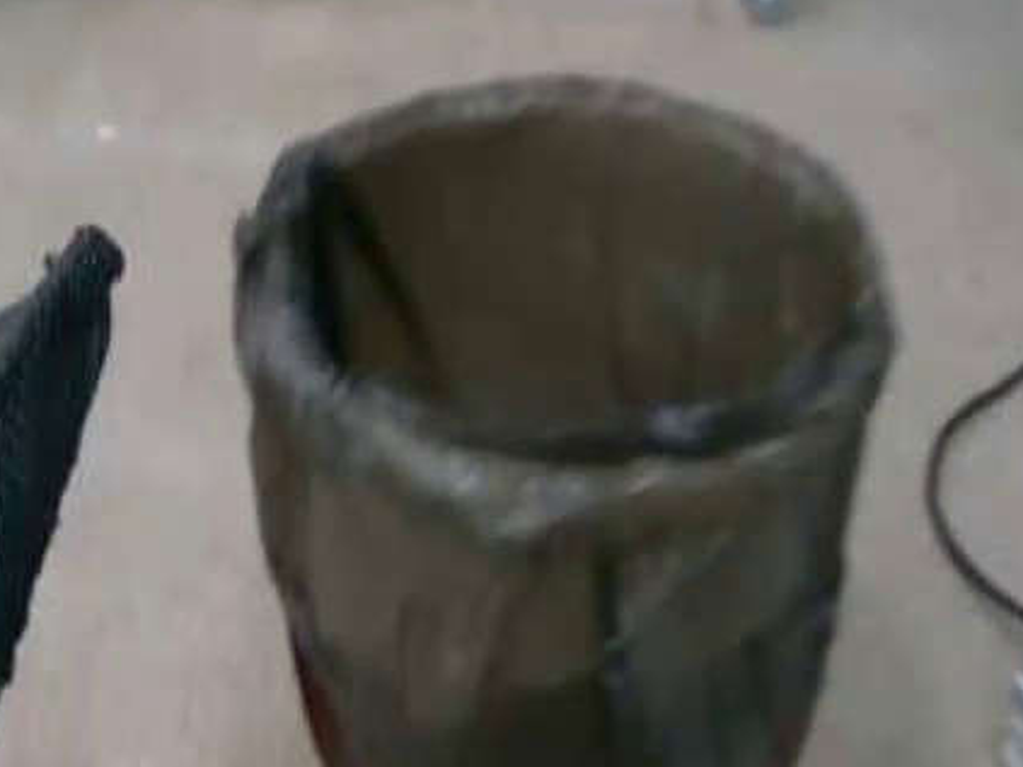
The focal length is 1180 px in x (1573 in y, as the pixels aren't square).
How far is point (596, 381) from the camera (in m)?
0.593
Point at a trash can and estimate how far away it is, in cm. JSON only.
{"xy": [564, 325], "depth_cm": 58.7}
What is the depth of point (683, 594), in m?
0.377
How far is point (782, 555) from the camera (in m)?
0.392
